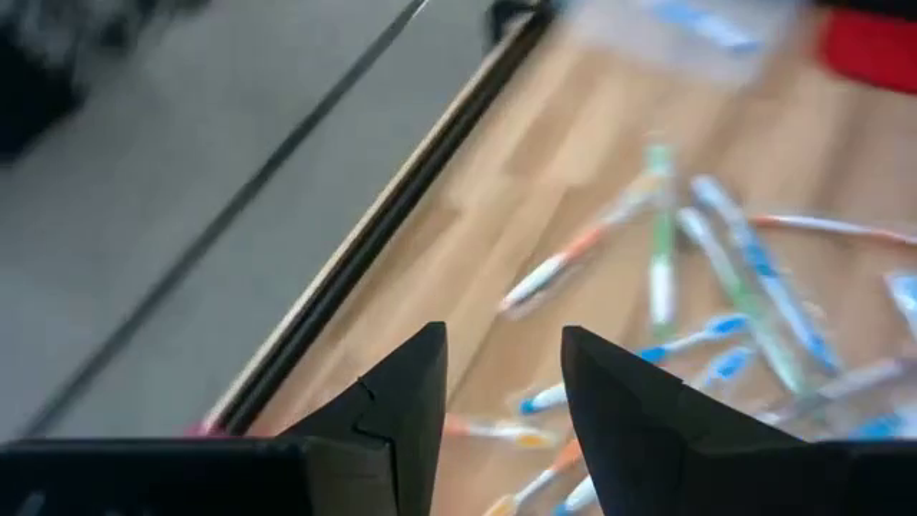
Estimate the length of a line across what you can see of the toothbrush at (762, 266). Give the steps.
True size ≈ 18.5 cm
Opposite edges: (699, 177), (838, 373)
Apparent size = √((838 - 699)² + (373 - 177)²) = 240 px
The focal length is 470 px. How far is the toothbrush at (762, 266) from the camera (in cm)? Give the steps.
Depth = focal length · true size / apparent size = 470 · 18.5 / 240 = 36.2 cm
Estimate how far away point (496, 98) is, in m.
0.512
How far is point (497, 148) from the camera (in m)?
0.479
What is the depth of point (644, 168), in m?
0.436
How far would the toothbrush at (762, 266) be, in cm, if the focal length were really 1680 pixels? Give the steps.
Depth = focal length · true size / apparent size = 1680 · 18.5 / 240 = 129.5 cm
